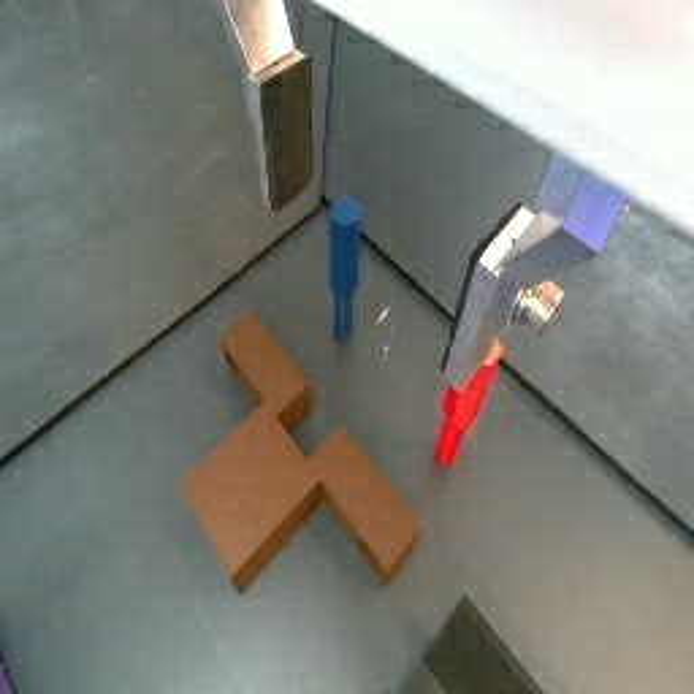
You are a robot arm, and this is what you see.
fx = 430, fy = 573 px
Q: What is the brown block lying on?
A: The grey bin floor
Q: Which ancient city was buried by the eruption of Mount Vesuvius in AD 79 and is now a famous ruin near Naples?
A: Pompeii was buried by the eruption of Mount Vesuvius.
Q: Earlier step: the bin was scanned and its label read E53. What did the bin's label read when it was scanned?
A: The bin's label read E53.
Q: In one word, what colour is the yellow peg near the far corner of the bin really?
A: Blue
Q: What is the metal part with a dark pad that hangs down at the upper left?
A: A gripper finger
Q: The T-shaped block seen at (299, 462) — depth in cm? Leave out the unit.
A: 28.0
